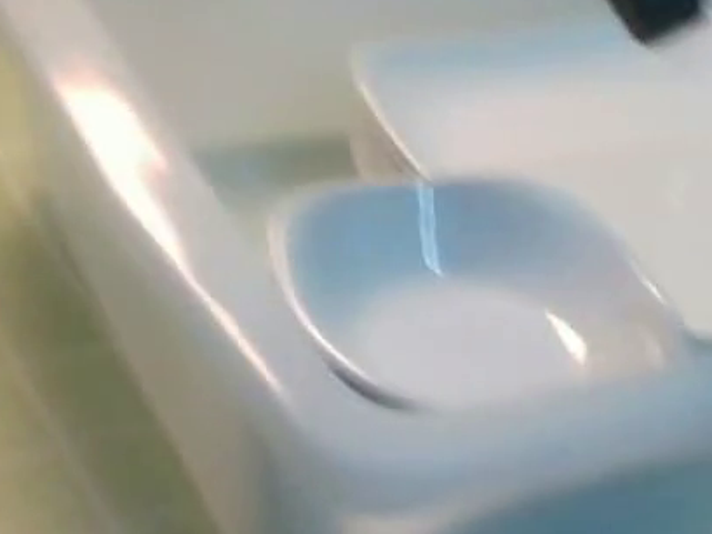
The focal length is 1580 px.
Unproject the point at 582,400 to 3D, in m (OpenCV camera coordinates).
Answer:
(0.056, 0.033, 0.388)

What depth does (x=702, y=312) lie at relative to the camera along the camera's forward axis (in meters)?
0.615

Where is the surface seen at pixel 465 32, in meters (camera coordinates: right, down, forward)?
(0.051, -0.109, 0.733)

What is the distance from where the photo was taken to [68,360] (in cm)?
60.0

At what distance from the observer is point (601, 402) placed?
38.9 cm

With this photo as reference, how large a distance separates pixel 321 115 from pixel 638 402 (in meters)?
0.358

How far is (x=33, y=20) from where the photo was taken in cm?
50.1

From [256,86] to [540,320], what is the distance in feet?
0.691

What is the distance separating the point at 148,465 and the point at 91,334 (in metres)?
0.080

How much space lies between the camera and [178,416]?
1.792 feet

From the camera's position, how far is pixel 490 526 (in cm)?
41.9

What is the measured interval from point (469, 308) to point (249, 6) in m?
0.204

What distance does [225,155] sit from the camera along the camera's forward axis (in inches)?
27.97

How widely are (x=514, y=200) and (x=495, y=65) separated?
19.1 centimetres

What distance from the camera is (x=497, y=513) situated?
1.365ft

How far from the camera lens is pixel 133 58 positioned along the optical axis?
0.674m

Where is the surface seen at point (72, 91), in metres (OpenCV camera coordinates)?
(-0.080, -0.050, 0.468)
